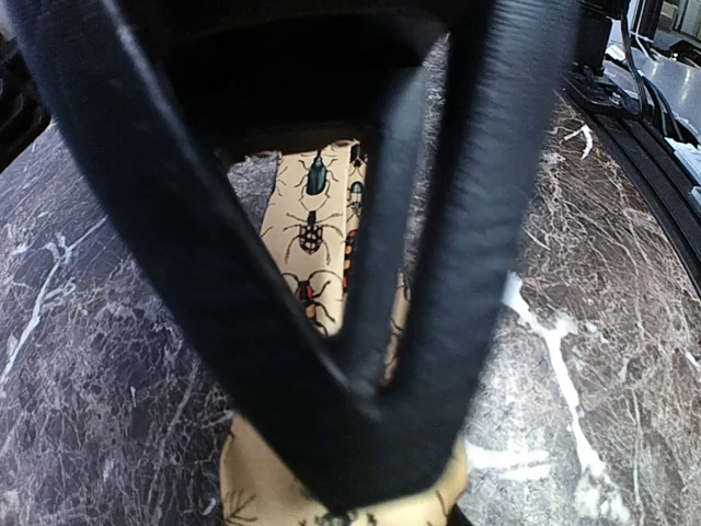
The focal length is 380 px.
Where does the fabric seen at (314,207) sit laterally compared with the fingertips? 1.4 cm left, more or less.
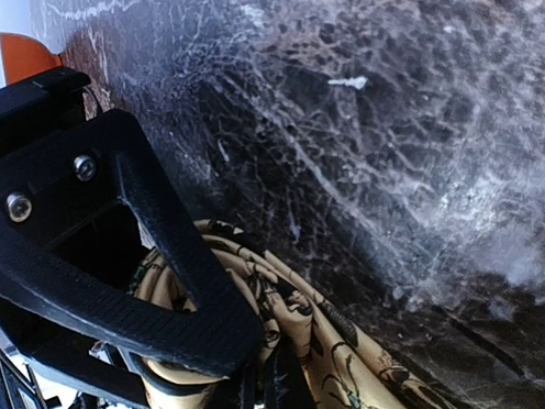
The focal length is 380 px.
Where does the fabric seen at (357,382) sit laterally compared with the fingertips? 2.1 cm right, more or less.
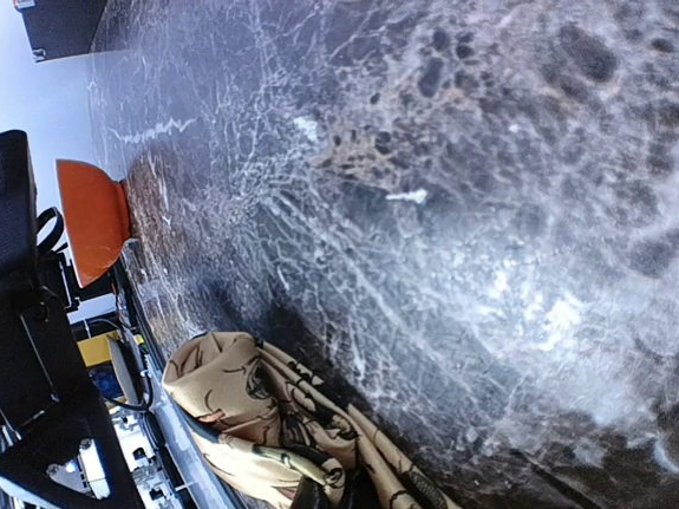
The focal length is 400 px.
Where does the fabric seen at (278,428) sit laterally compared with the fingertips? 1.3 cm left, more or less.
